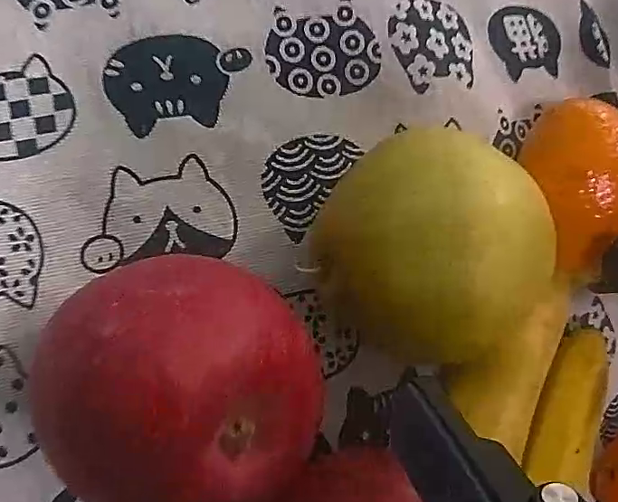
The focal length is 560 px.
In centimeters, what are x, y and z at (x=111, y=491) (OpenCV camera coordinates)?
(-3.9, 5.2, 10.4)

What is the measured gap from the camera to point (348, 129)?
19.0cm

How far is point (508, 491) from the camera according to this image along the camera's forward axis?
0.083 meters

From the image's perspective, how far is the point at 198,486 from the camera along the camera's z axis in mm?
107

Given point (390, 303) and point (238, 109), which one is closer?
point (390, 303)

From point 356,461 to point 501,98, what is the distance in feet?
0.494

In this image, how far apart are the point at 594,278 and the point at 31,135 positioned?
0.680 ft

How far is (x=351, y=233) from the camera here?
0.475 ft

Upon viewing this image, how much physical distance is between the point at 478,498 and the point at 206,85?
14.2 centimetres

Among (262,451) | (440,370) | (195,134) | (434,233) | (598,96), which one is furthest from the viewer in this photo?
(598,96)

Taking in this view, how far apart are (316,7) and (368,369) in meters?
0.125

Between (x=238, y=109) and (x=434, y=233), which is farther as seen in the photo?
(x=238, y=109)

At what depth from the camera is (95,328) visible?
10.6cm

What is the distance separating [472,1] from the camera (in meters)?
0.205

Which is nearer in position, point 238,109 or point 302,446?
point 302,446

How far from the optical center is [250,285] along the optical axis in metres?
0.126

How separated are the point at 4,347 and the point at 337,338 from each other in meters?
0.106

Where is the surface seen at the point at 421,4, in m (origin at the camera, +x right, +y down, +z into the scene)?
(0.046, -0.090, 0.193)

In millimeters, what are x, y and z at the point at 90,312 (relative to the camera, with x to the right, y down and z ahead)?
(-46, 13, 110)

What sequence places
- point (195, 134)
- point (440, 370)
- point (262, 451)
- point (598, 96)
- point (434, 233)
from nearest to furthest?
point (262, 451) → point (434, 233) → point (195, 134) → point (440, 370) → point (598, 96)

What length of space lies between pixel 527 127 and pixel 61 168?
0.183 metres

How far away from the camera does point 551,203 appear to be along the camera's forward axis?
0.176m

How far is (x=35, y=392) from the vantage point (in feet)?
0.359
